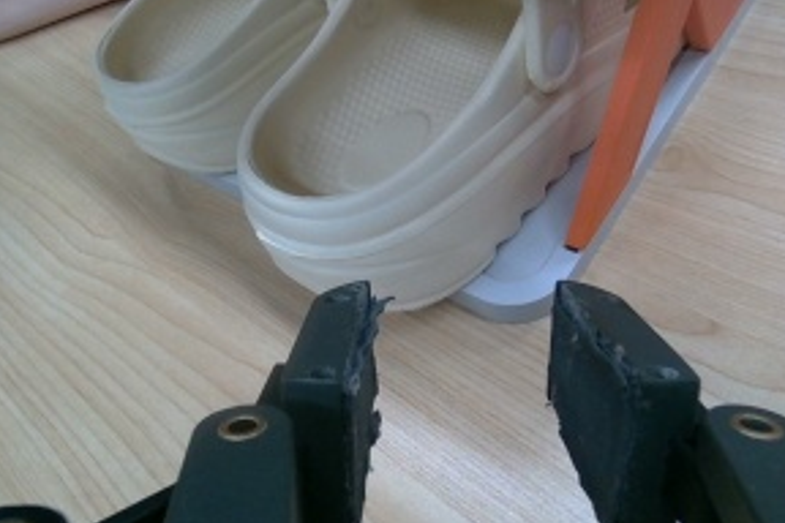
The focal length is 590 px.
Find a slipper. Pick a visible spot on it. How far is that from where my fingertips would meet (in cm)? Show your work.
Where the fingertips would meet: at (462, 333), depth: about 11.2 cm
Slipper: at (426, 115), depth: about 20.8 cm
Forward = object depth - fingertip depth = 20.8 - 11.2 = 9.6 cm
Right of the fingertips: about -0.5 cm
Down from the fingertips: about -7.1 cm
Straight-line distance = sqrt(forward^2 + right^2 + down^2) = sqrt(9.6^2 + (-0.5)^2 + (-7.1)^2) = 12.0 cm
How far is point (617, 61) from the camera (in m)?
0.205
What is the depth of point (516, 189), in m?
0.191
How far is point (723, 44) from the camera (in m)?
0.247
